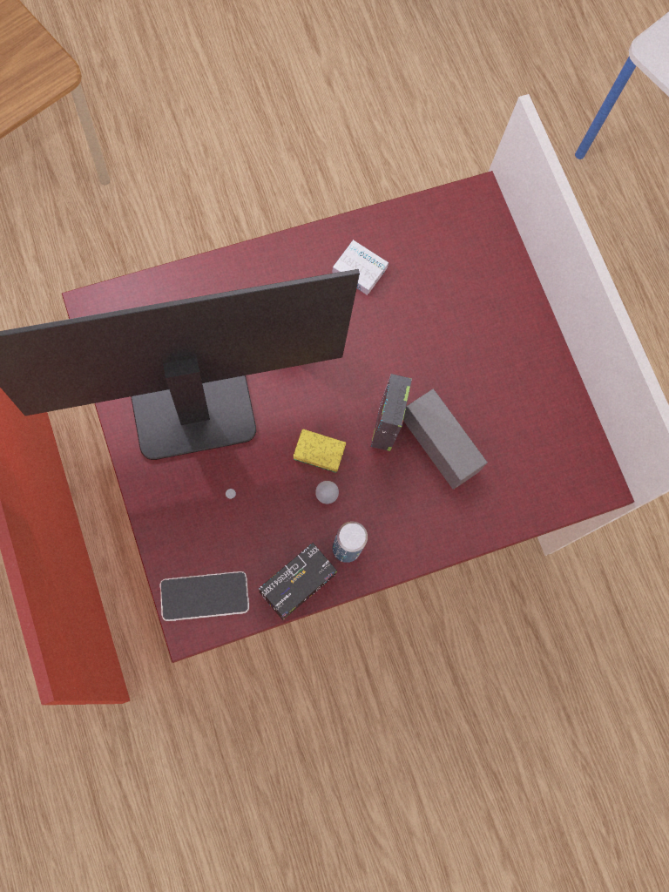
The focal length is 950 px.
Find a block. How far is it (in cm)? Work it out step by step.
Location: (443, 439)
Edge pixels: (415, 400), (470, 476)
Apparent size = √((470 − 415)² + (476 − 400)²) = 94 px
Real size ≈ 17.3 cm
Depth = focal length × real size / apparent size = 950 × 17.3 / 94 = 174.8 cm
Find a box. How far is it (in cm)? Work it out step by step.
Location: (366, 265)
Edge pixels: (341, 255), (378, 279)
Apparent size = √((378 − 341)² + (279 − 255)²) = 44 px
Real size ≈ 8.7 cm
Depth = focal length × real size / apparent size = 950 × 8.7 / 44 = 187.8 cm
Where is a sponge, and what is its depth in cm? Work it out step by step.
Location: (319, 450)
Edge pixels: (297, 443), (341, 457)
Apparent size = √((341 − 297)² + (457 − 443)²) = 46 px
Real size ≈ 8.6 cm
Depth = focal length × real size / apparent size = 950 × 8.6 / 46 = 177.6 cm
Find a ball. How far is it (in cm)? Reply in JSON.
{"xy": [327, 492], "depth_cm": 173.5}
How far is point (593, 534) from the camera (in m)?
2.440
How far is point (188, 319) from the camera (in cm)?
138.5
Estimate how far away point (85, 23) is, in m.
2.737
